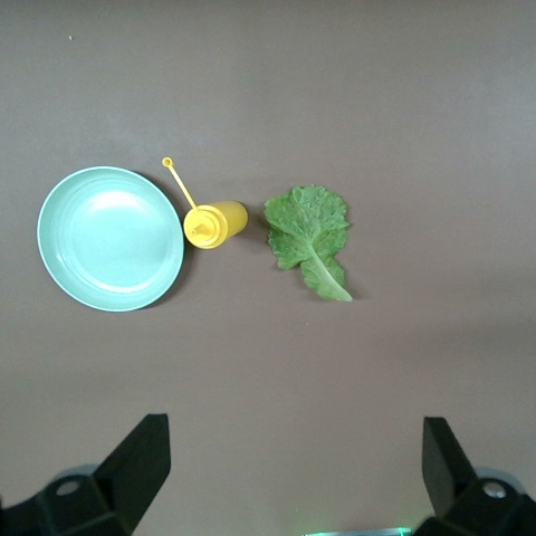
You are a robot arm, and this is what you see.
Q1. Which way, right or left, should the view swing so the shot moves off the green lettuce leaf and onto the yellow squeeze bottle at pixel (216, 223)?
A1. Left.

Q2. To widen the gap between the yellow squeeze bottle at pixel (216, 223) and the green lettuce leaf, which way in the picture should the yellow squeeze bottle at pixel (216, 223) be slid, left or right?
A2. Left.

